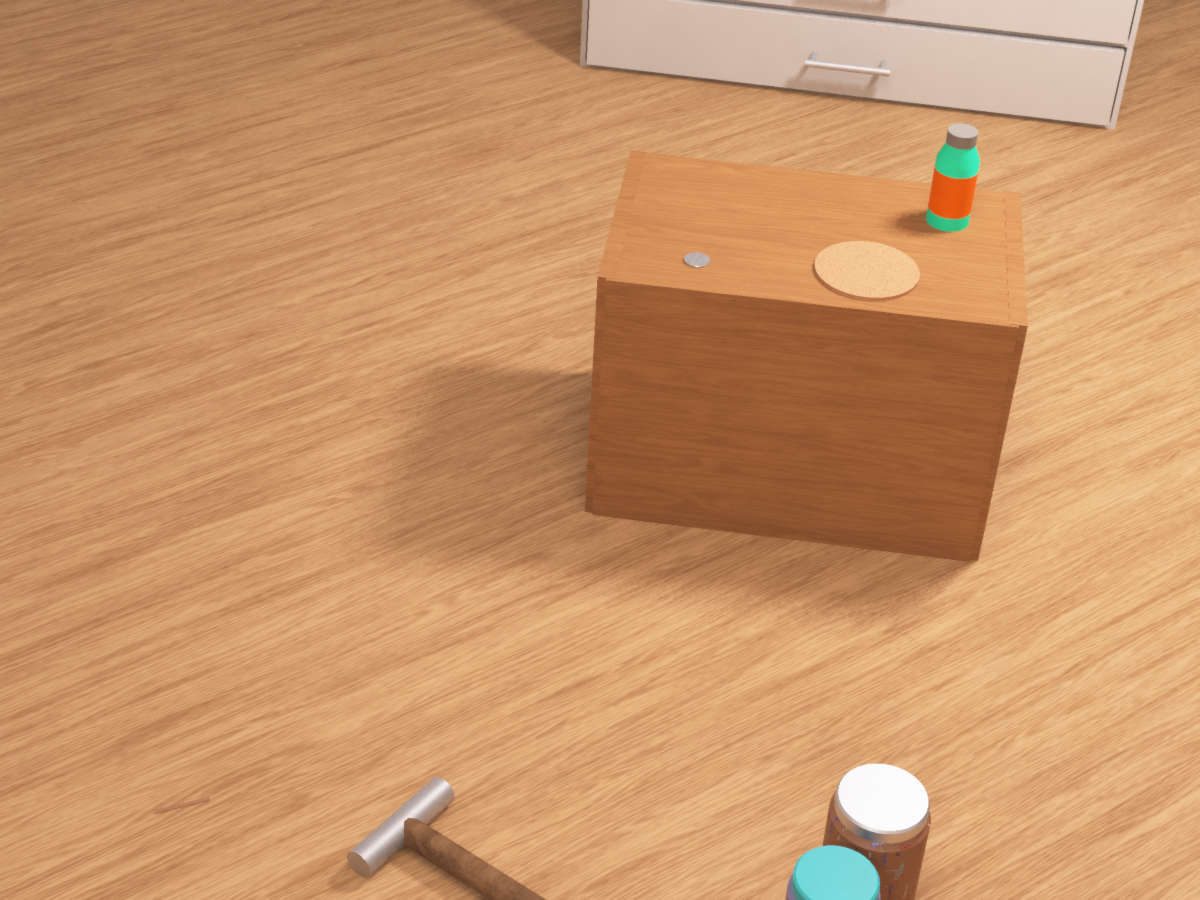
> Q: distance between the bottle seen at (954, 180) and pixel (53, 78) (m)?
1.41 m
> Which is the more faraway one, the bottle seen at (954, 180) or the jar seen at (882, 824)?
The bottle
> Is pixel (59, 174) more remote from the camera than pixel (795, 266)? (yes/no)
Yes
> how far apart the hammer seen at (433, 846) and pixel (795, 266)
I need it in m.
0.66 m
> Which of the hammer seen at (433, 846) and pixel (604, 330) is at the greater distance from the camera?
Pixel (604, 330)
> How far away from the viewer does the coin seen at (697, 260) sit (m)?
1.96 m
